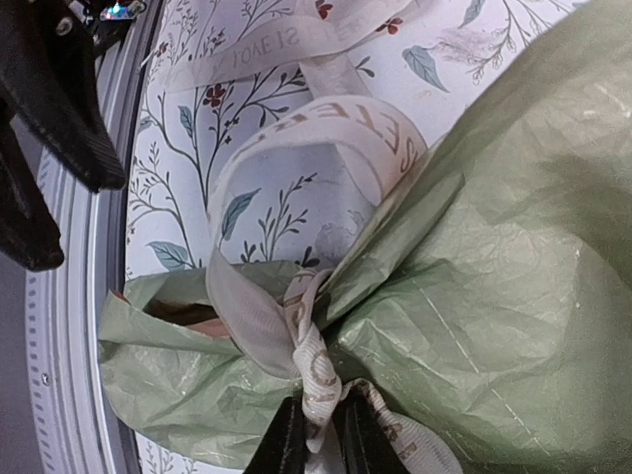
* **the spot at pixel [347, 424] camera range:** 74 mm
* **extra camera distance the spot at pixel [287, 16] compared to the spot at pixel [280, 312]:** 70 mm
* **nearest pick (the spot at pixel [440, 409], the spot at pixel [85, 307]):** the spot at pixel [440, 409]
